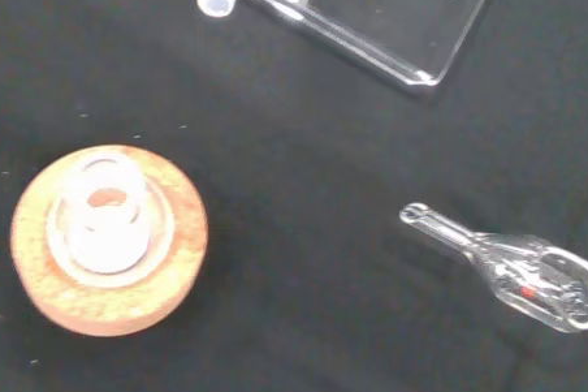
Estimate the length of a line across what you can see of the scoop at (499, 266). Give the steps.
Physical size ~ 3.2 cm
Edges: (489, 288), (516, 234)
Apparent size = sqrt((516 - 489)**2 + (288 - 234)**2) = 60 px
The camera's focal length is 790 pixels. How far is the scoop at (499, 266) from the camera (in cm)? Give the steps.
Depth = focal length * physical size / apparent size = 790 * 3.2 / 60 = 42.1 cm
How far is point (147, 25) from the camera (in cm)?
41.1
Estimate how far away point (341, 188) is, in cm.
40.1
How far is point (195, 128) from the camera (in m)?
0.395
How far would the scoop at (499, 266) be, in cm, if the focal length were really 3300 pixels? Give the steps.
Depth = focal length * physical size / apparent size = 3300 * 3.2 / 60 = 176.0 cm
